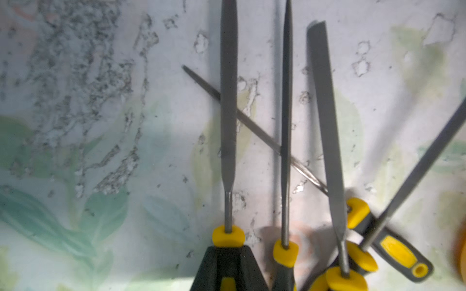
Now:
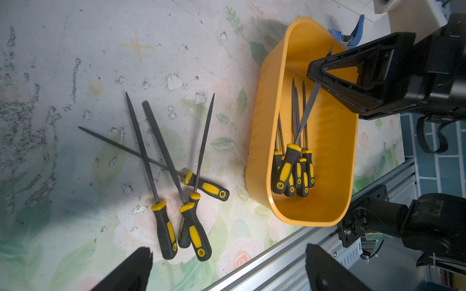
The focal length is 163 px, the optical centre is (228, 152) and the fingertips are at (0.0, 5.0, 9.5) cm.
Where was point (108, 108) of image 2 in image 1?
[240, 30]
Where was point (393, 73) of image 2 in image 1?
out of view
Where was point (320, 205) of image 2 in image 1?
out of view
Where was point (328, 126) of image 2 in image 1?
out of view
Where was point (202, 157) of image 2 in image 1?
[412, 186]
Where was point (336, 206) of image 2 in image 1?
out of view
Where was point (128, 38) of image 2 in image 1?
out of view
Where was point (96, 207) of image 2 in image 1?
[187, 218]
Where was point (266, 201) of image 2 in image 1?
out of view
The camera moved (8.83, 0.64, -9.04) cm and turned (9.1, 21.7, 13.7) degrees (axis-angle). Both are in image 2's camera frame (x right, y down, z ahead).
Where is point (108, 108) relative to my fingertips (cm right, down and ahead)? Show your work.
In image 1: (240, 30)
Lens distortion: small
With the camera's turn undone = (240, 30) rotated by (-9.1, -21.7, -13.7) degrees = (153, 67)
Disparity in x = 153 - 108 = 45 px
Pixels from centre = 153 - 228 = -75 px
Depth = (focal length * move right - pixels from centre * move ahead) / disparity = (163 * 8.83 - (-75) * (-9.04)) / 45 = (1439.29 - 678) / 45 = 761.29 / 45 = 16.9 cm
Right of the camera ≈ -12.5 cm
Down from the camera ≈ -4.4 cm
Offset = (right, down, depth) - fingertips = (-12.5, -4.4, 16.9) - (0.0, 5.0, 9.5) = (-12.5, -9.4, 7.4) cm
Between the fingers? no
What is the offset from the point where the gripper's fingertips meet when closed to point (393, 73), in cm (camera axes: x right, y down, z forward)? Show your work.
In image 1: out of view, so can't triangulate
Estimated depth ≈ 15.0 cm
Right of the camera ≈ 15.1 cm
Down from the camera ≈ -6.9 cm
Offset = (right, down, depth) - fingertips = (15.1, -6.9, 15.0) - (0.0, 5.0, 9.5) = (15.1, -11.9, 5.5) cm
Between the fingers? no
